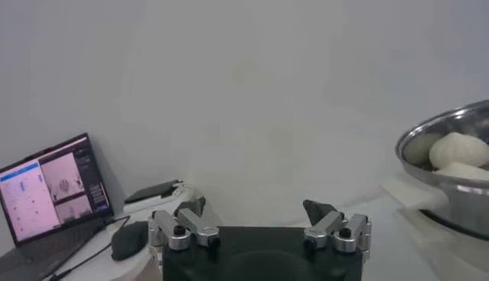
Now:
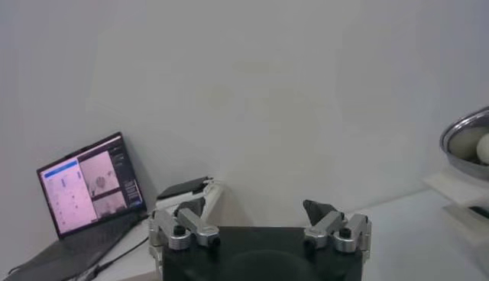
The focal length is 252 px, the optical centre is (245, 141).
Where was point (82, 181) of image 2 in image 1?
[43, 184]
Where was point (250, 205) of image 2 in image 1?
[221, 209]
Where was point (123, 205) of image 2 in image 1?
[88, 209]
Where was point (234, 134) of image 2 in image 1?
[205, 137]
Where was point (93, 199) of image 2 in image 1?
[55, 204]
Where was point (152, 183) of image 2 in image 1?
[119, 187]
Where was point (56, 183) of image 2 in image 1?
[14, 187]
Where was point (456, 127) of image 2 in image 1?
[410, 134]
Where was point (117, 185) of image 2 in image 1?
[82, 189]
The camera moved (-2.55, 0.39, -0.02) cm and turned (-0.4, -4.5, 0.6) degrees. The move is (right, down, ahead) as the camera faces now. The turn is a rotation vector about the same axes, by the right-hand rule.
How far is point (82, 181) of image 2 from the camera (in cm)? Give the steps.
In image 1: (43, 184)
Lens distortion: small
Without the rotation = (43, 184) rotated by (0.4, 4.5, -0.6) degrees = (74, 182)
Disparity in x = 74 - 82 = -8 px, too small to triangulate
Depth ≈ 80.9 cm
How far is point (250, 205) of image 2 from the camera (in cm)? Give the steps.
In image 1: (221, 209)
Lens distortion: small
Without the rotation = (221, 209) rotated by (0.4, 4.5, -0.6) degrees = (242, 207)
Disparity in x = 242 - 250 = -8 px, too small to triangulate
Depth ≈ 74.2 cm
